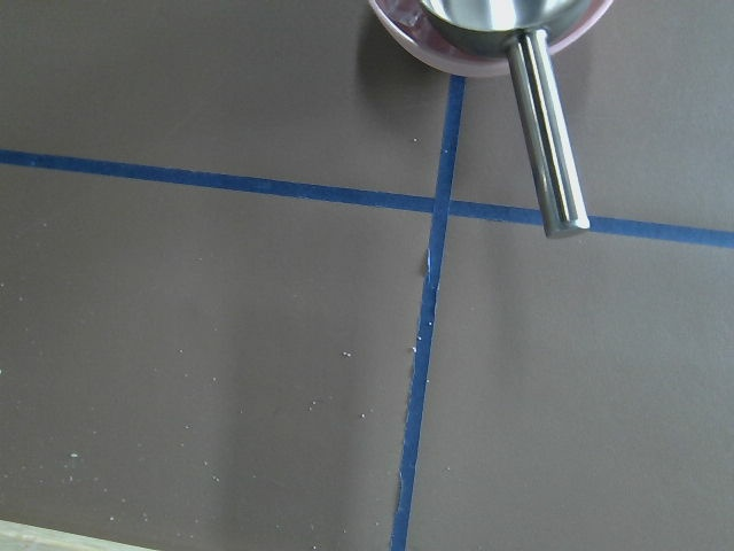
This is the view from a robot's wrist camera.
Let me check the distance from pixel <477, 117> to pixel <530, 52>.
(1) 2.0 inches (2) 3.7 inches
2

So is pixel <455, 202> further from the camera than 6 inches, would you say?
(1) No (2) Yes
2

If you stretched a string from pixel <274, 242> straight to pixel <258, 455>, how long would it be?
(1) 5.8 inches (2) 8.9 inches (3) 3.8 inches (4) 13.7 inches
1

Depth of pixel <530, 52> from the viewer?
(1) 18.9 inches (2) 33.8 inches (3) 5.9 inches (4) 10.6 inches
4

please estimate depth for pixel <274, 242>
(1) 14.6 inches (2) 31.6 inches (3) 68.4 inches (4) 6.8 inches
1

